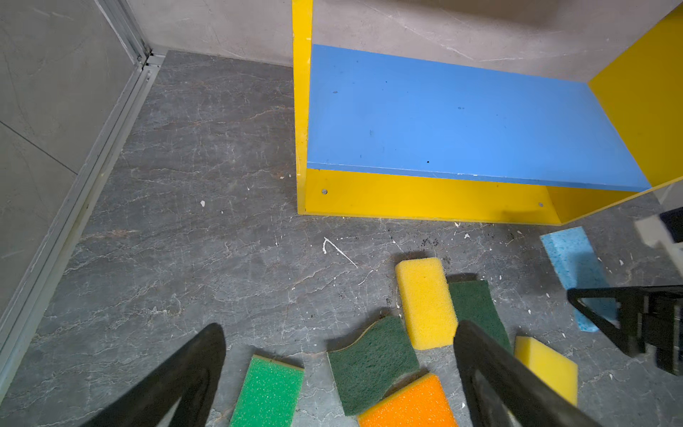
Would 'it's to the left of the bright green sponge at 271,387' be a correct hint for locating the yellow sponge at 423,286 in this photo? no
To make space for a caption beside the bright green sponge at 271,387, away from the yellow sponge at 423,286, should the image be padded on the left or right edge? left
